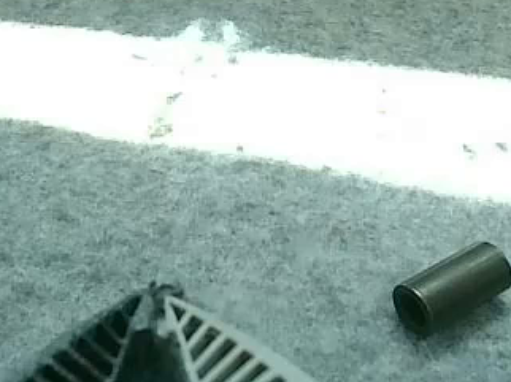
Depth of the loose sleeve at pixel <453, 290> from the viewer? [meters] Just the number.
0.220

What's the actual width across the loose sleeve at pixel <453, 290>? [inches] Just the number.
0.7

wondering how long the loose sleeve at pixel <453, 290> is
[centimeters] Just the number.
3.8

